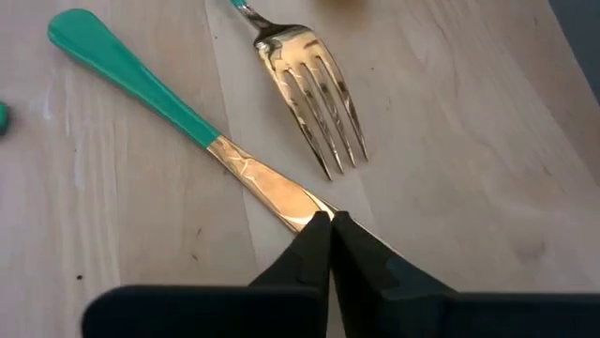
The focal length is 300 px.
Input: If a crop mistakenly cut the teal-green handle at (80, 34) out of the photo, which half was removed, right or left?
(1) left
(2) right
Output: (1) left
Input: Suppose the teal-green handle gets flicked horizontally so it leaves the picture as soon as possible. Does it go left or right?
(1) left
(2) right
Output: (1) left
